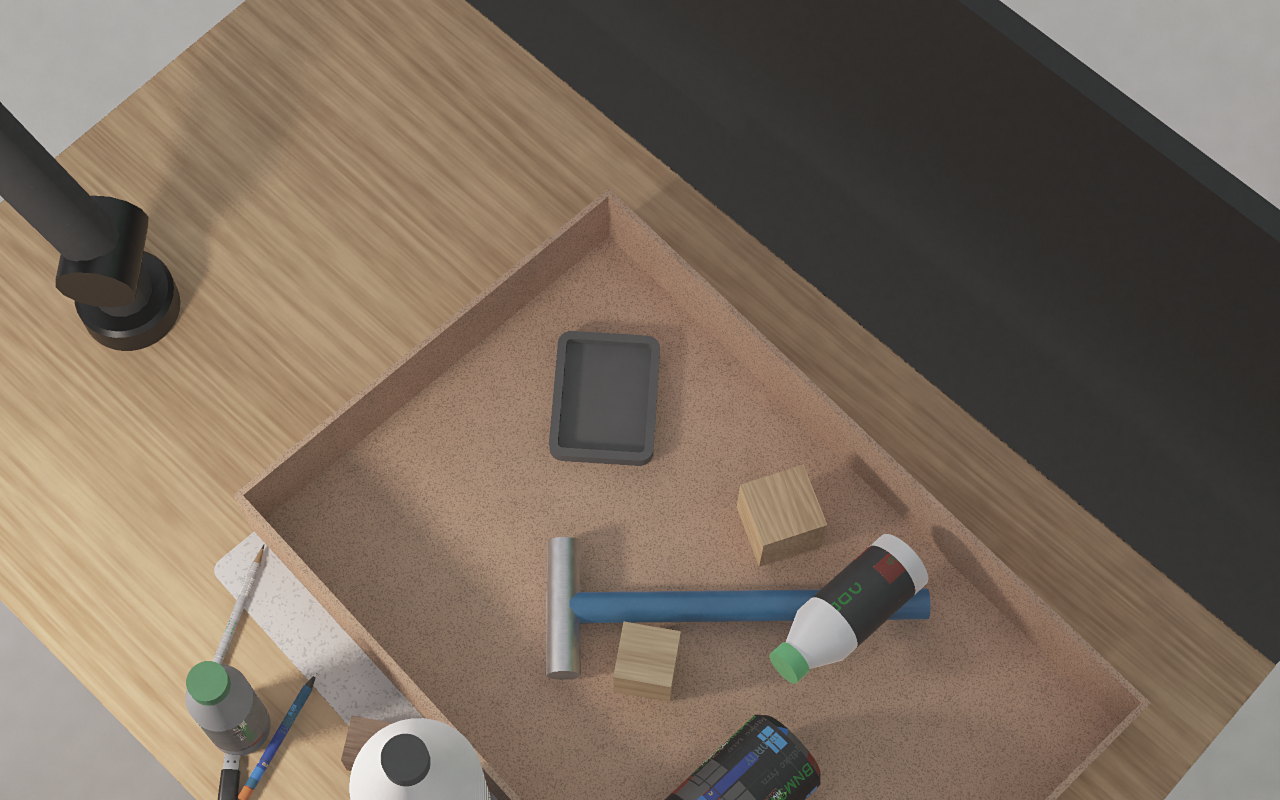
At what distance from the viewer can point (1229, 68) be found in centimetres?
289.7

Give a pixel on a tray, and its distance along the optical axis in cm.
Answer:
(604, 398), 166.6 cm

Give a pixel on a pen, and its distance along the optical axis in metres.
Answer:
(277,740), 1.550 metres

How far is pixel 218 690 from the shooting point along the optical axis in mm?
1435

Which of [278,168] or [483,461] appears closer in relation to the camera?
[483,461]

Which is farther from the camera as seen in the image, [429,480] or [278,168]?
[278,168]

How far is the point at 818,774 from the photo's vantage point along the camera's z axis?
1.495 meters

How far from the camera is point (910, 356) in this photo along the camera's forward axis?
187.5 centimetres

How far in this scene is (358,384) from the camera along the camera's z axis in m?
1.678

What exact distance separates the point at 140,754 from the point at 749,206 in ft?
3.713

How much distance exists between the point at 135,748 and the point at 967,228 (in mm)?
1381

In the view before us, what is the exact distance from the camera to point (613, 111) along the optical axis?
197.2 centimetres

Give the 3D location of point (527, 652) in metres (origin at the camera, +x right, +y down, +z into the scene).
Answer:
(-0.089, 0.201, 1.584)

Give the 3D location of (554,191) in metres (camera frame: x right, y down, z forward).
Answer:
(-0.075, -0.183, 1.751)

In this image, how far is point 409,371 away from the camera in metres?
1.622

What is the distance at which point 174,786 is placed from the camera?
97.57 inches

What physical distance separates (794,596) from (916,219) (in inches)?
13.36

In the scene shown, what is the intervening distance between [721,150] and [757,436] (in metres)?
0.329

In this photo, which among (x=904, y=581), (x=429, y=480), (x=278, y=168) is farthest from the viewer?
(x=278, y=168)
